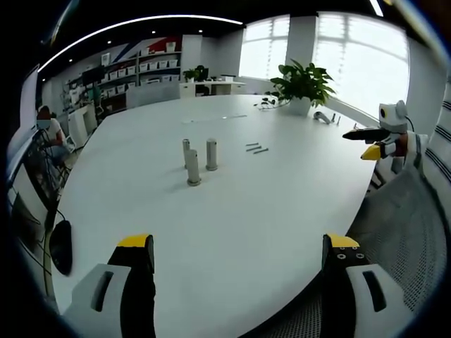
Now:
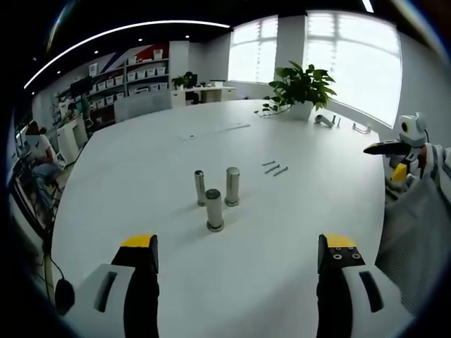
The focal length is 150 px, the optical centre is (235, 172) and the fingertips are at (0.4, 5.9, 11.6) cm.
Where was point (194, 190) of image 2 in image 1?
[183, 159]
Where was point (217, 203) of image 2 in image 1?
[193, 160]
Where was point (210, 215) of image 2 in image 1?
[189, 171]
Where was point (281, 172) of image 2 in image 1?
[261, 152]
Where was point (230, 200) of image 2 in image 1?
[209, 165]
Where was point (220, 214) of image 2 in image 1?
[197, 171]
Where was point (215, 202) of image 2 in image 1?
[192, 158]
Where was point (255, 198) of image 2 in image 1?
[233, 168]
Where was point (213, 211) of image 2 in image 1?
[191, 166]
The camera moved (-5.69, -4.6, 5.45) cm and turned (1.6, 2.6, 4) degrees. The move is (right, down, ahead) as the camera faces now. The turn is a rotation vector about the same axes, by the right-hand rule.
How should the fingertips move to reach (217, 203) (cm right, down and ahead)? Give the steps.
Same point in image 1: (193, 160)
Lens distortion: small
With the camera's turn undone = (193, 160) rotated by (-1.6, -2.6, -4) degrees = (185, 167)
Parallax in y = 167 − 203 = -36 px
Pixels from centre = 167 − 172 = -5 px
Depth = (focal length × move down − pixels from centre × move ahead) ÷ parallax = (150 × (-4.6) − (-5) × 5.45) ÷ (-36) = (-690 − (-27.25)) ÷ (-36) = -662.75 ÷ (-36) = 18.4 cm
Right of the camera ≈ -2.2 cm
Down from the camera ≈ 4.0 cm
From the fingertips = (right, down, depth) − fingertips = (-2.2, 4.0, 18.4) − (0.4, 5.9, 11.6) = (-2.6, -1.9, 6.8) cm
If I closed now, would that point be between the fingertips? no
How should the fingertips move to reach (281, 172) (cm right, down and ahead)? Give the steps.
Same point in image 1: (261, 152)
Lens distortion: small
With the camera's turn undone = (261, 152) rotated by (-1.6, -2.6, -4) degrees = (253, 155)
Parallax in x = 253 − 281 = -28 px
Pixels from centre = 253 − 235 = 18 px
Depth = (focal length × move right − pixels from centre × move ahead) ÷ parallax = (150 × (-5.69) − 18 × 5.45) ÷ (-28) = (-853.5 − 98.1) ÷ (-28) = -951.6 ÷ (-28) = 34.0 cm
Right of the camera ≈ 10.9 cm
Down from the camera ≈ 0.2 cm
From the fingertips = (right, down, depth) − fingertips = (10.9, 0.2, 34.0) − (0.4, 5.9, 11.6) = (10.5, -5.7, 22.4) cm
If I closed now, would that point be between the fingertips? no
